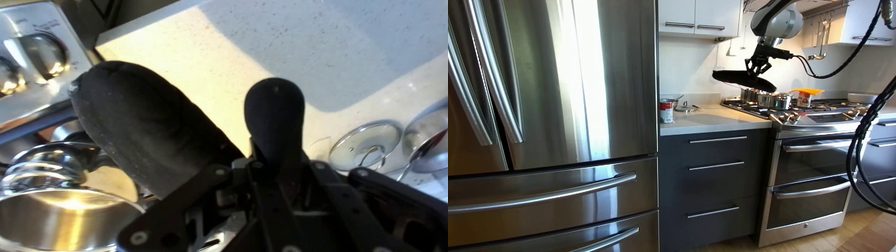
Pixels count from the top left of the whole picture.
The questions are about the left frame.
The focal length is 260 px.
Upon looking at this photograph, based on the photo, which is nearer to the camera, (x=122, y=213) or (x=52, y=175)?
(x=52, y=175)

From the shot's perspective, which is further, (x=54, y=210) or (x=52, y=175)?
(x=54, y=210)

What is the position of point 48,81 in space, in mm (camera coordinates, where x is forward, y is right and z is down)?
(333, -229, -59)

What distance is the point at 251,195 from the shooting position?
99mm

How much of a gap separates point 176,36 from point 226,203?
10.86 inches

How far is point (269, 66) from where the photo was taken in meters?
0.396

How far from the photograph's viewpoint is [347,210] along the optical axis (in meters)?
0.089

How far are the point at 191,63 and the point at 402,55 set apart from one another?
353 millimetres

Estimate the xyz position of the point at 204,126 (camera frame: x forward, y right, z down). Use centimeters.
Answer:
(18.7, -1.6, -0.1)

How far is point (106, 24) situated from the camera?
0.374 metres

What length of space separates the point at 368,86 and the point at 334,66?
0.311 ft

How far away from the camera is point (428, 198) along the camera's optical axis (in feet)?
0.337

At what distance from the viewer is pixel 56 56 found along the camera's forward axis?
311 mm

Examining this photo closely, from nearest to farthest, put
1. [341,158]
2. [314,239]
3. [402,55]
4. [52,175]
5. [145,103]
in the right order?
[314,239] → [145,103] → [52,175] → [402,55] → [341,158]

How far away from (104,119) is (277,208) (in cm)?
13.6

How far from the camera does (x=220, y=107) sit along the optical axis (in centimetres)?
44.0

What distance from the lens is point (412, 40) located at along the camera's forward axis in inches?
16.26

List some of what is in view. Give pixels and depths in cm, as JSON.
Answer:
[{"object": "counter", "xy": [224, 77], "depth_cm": 39.6}, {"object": "mitt", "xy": [150, 126], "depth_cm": 17.0}]
